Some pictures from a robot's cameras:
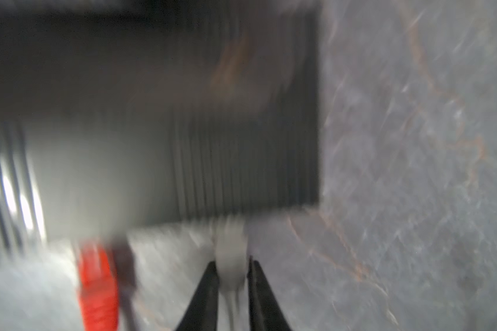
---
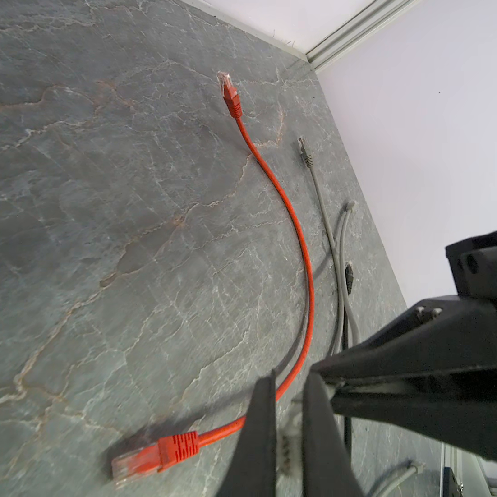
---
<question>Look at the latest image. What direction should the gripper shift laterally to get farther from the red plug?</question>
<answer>right</answer>
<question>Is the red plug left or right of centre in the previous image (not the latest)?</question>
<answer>left</answer>
